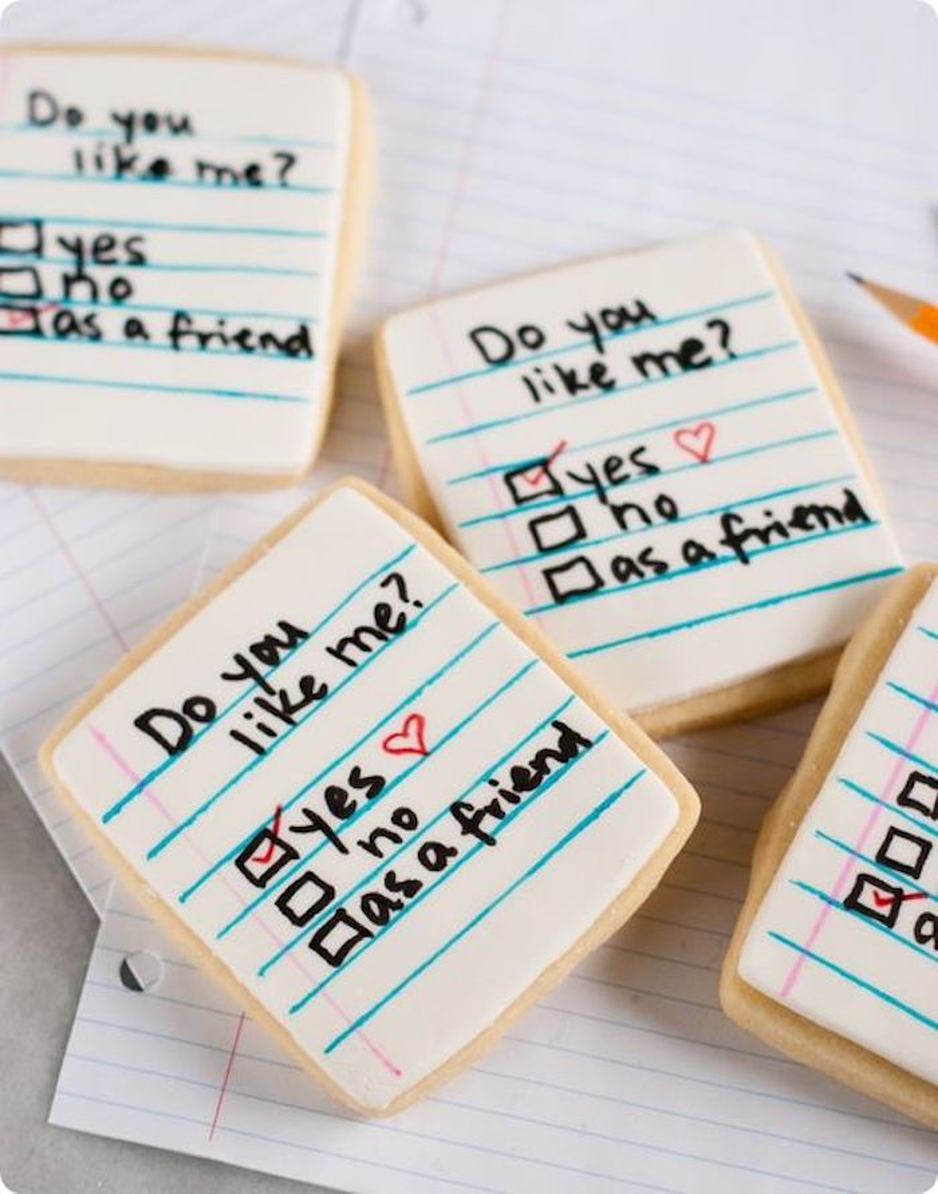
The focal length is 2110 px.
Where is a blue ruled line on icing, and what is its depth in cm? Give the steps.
Pixel: (647, 479)
Endpoints: (457, 524), (838, 430)
Apparent size = sqrt((838 - 457)^2 + (524 - 430)^2) = 392 px
Physical size: about 6.5 cm
Distance = focal length * physical size / apparent size = 2110 * 6.5 / 392 = 35.0 cm
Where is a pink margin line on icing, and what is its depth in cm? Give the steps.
Pixel: (239, 898)
Endpoints: (89, 724), (399, 1075)
Apparent size = sqrt((399 - 89)^2 + (1075 - 724)^2) = 468 px
Physical size: about 7.4 cm
Distance = focal length * physical size / apparent size = 2110 * 7.4 / 468 = 33.4 cm
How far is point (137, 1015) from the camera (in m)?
0.344
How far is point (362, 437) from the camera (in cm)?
37.4
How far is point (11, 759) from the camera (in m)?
0.356
